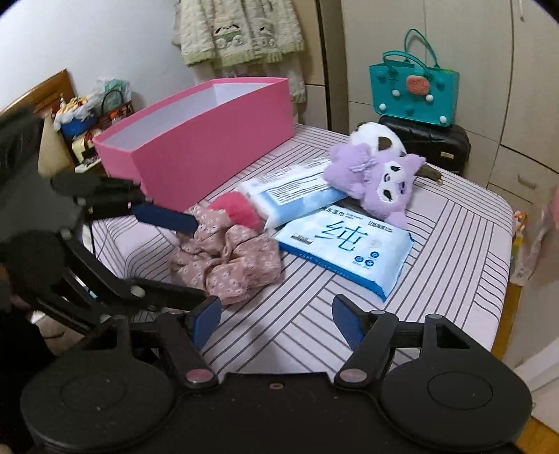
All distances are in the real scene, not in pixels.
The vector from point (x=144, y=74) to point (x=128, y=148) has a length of 125.2 centimeters.
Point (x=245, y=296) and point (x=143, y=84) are 160.9 centimeters apart.
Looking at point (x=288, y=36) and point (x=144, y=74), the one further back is point (x=144, y=74).
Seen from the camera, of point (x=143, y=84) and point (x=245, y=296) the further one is point (x=143, y=84).
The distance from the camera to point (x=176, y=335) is 7.9 centimeters.
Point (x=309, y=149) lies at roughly 40.5 centimeters from the camera.
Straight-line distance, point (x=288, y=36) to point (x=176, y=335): 129.4 centimeters.
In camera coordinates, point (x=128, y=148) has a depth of 39.9 centimeters.
